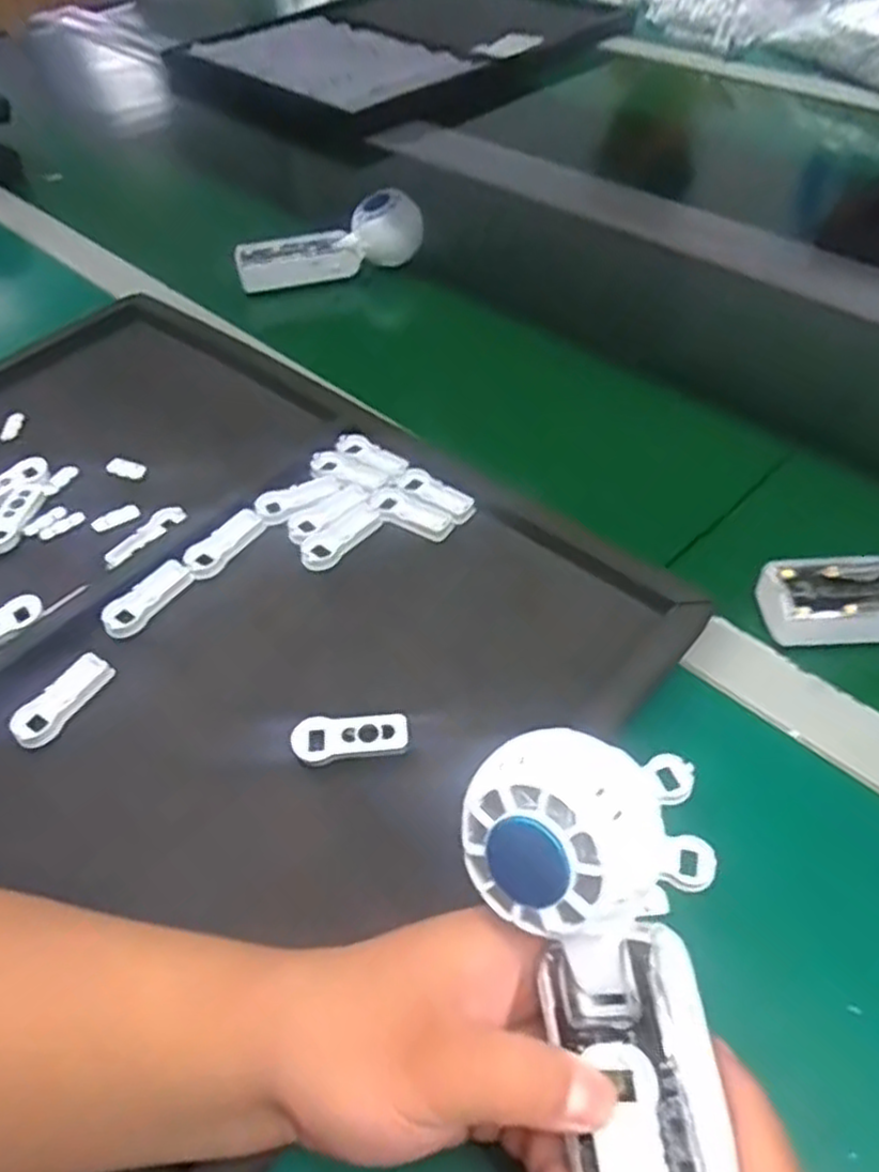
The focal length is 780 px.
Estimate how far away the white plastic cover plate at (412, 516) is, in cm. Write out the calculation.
Edges: (372, 496), (450, 533)
Physical span ≈ 5.5 cm
Apparent span = √((450 - 372)² + (533 - 496)²) = 86 px
Distance = focal length · physical span / apparent span = 780 · 5.5 / 86 = 49.9 cm
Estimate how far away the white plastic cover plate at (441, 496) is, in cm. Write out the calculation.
Edges: (403, 473), (472, 516)
Physical span ≈ 5.2 cm
Apparent span = √((472 - 403)² + (516 - 473)²) = 81 px
Distance = focal length · physical span / apparent span = 780 · 5.2 / 81 = 50.1 cm
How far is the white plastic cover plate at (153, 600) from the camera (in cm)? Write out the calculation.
Edges: (106, 634), (187, 567)
Physical span ≈ 6.1 cm
Apparent span = √((187 - 106)² + (634 - 567)²) = 105 px
Distance = focal length · physical span / apparent span = 780 · 6.1 / 105 = 45.3 cm
